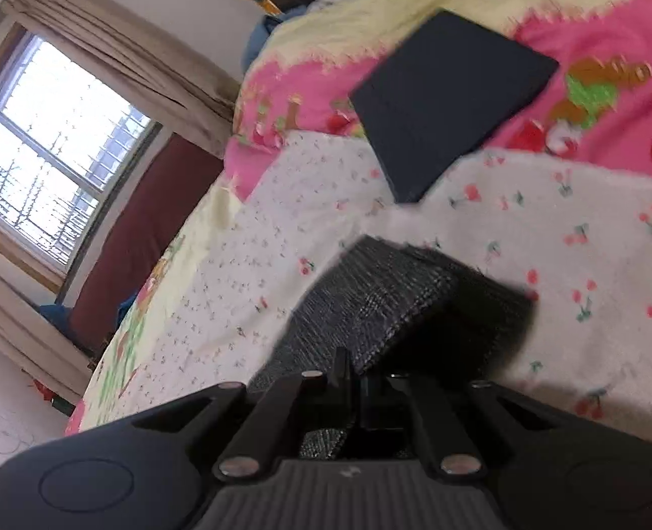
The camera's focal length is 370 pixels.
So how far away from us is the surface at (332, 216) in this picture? Around 0.315 m.
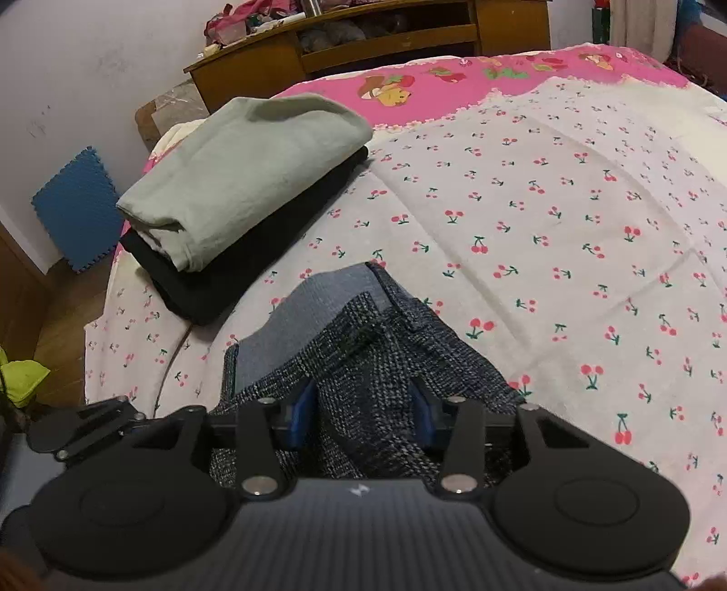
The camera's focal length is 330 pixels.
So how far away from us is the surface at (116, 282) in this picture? Around 0.348 m.
